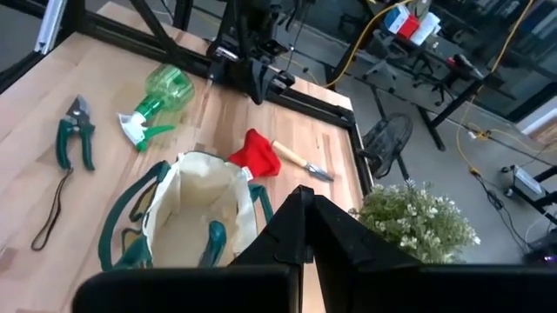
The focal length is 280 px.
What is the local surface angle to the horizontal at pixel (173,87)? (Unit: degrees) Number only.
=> 38
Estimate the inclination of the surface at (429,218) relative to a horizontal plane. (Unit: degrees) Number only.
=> 19
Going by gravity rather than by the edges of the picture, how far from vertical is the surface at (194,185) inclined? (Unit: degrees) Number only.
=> 2
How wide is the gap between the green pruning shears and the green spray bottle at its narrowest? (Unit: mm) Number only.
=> 43
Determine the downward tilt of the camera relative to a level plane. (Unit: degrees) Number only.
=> 42
